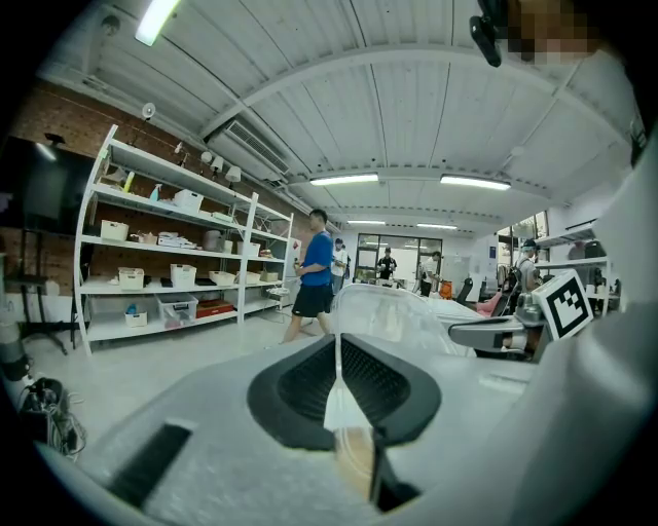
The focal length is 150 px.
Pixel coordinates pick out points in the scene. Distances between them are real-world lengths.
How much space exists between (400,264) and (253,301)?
14.881 ft

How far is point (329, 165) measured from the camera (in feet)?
8.48

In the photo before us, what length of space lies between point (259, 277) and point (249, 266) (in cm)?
38.6

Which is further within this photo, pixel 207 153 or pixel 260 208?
pixel 260 208

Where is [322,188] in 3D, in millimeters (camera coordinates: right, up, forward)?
(-254, 1684, 3482)

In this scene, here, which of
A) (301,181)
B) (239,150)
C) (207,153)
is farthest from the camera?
(301,181)

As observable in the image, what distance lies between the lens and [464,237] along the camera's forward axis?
176.38 inches

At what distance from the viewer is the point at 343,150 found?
2.13 m

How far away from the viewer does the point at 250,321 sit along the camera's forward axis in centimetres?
211.3

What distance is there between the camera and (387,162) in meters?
2.26

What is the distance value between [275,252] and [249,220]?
103.9cm

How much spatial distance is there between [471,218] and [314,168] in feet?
13.84

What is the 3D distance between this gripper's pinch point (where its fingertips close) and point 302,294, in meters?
1.50

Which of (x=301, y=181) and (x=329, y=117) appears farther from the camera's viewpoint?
(x=301, y=181)

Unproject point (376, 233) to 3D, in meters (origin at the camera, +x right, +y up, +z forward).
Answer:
(1.561, 0.924, 5.398)

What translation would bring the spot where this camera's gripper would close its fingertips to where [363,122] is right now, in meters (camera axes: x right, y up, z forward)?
(0.369, 1.758, 1.434)

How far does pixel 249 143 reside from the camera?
167.7cm

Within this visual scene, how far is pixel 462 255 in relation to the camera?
175.78 inches

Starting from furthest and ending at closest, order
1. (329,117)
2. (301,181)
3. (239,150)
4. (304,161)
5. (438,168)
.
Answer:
(301,181) → (304,161) → (438,168) → (239,150) → (329,117)

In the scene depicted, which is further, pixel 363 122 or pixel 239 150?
pixel 239 150

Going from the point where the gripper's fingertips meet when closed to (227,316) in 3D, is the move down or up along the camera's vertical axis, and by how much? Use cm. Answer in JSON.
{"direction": "down", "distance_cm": 71.7}

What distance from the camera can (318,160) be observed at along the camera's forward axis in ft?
8.05

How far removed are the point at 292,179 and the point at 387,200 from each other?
2339 mm

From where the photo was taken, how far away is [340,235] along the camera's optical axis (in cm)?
577.3

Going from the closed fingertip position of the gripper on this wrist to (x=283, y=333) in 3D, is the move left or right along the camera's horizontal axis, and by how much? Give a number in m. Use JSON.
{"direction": "left", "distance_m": 0.693}

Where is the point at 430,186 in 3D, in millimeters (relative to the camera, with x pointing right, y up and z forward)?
(1957, 1477, 2669)

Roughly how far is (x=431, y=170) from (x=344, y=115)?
1614mm
